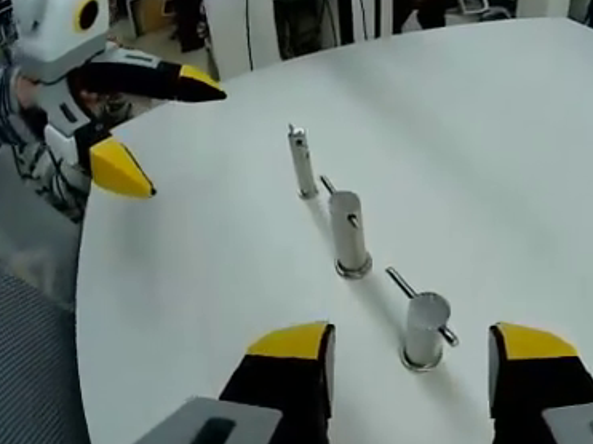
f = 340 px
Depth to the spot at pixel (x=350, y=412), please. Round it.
18 cm
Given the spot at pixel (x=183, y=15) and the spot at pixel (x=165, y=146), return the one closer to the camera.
the spot at pixel (x=165, y=146)
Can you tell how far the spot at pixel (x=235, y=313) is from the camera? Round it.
24 cm
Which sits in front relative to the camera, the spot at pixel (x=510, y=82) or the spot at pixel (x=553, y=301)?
the spot at pixel (x=553, y=301)
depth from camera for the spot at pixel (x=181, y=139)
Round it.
42 cm
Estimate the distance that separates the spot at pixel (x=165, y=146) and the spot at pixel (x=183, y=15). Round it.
330 cm
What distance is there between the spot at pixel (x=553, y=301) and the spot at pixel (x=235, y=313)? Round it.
22 cm
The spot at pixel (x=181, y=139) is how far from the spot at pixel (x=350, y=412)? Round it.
37 cm
